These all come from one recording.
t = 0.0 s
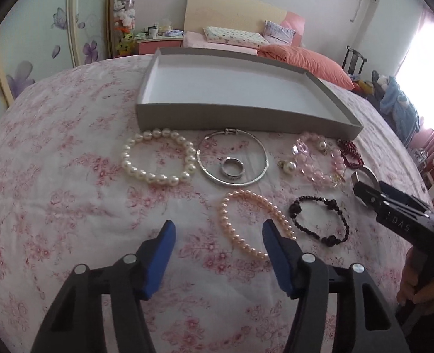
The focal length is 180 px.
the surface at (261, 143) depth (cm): 18.6
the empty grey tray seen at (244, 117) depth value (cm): 17.7
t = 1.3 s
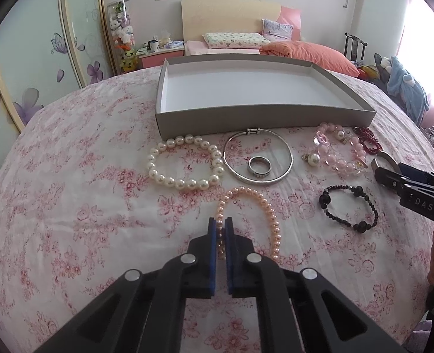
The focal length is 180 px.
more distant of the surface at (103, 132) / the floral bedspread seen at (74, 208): surface at (103, 132)
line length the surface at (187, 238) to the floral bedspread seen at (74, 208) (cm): 11.7
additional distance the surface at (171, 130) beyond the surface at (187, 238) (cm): 5.0
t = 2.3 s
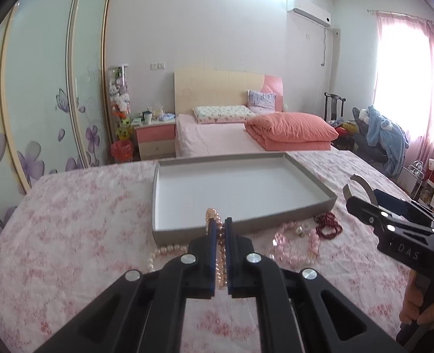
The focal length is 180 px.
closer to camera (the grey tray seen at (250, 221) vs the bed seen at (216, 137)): grey tray
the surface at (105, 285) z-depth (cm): 16.6
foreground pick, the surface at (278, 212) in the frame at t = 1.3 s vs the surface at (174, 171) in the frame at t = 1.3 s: surface at (278, 212) in the frame at t = 1.3 s
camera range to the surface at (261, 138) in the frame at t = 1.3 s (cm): 18.5
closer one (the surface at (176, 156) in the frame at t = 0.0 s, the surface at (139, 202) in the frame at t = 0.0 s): surface at (139, 202) in the frame at t = 0.0 s
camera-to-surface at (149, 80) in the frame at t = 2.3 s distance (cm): 184.9
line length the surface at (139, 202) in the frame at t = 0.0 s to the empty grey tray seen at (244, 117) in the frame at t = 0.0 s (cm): 12.9
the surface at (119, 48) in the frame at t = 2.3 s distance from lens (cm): 150.7
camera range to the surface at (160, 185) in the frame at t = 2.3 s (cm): 35.6
